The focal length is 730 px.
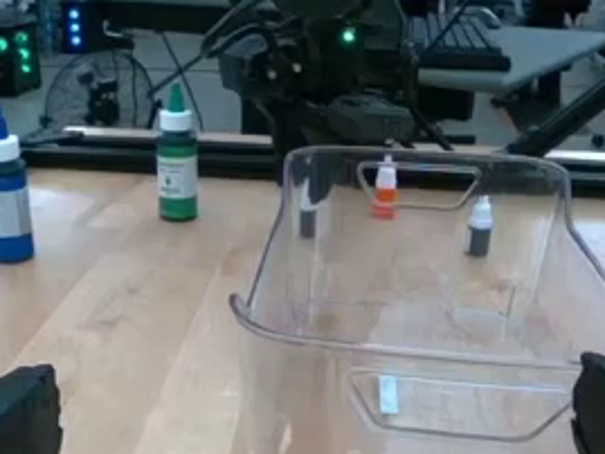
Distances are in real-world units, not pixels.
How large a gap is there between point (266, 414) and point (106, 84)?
3.18 meters

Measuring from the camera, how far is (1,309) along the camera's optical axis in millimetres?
466

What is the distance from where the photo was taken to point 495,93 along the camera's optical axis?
3.024ft

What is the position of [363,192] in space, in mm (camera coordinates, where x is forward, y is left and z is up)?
(469, -38, 22)

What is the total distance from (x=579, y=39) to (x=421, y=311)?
969 millimetres

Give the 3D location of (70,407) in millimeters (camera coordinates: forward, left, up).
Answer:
(371, 122, -95)

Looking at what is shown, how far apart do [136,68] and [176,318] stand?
107.82 inches

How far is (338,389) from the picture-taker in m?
0.27

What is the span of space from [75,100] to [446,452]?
3.32m

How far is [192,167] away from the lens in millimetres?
610

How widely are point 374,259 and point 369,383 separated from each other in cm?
22.3

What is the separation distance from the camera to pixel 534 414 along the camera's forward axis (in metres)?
0.26

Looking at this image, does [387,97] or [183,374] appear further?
[387,97]

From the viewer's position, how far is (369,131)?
20.29 inches

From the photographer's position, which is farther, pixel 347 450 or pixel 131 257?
pixel 131 257

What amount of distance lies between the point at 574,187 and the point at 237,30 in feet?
1.23

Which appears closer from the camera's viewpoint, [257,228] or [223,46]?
[223,46]

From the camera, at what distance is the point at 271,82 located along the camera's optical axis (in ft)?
1.70

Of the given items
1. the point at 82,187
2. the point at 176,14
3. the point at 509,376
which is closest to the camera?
the point at 509,376

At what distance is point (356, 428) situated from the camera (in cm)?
27.8

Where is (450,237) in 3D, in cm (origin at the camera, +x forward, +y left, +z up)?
(47.6, -9.4, -0.7)

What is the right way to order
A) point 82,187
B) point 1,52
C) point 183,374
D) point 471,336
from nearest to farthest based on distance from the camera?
point 183,374 < point 471,336 < point 82,187 < point 1,52

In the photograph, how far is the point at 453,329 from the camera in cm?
46.4
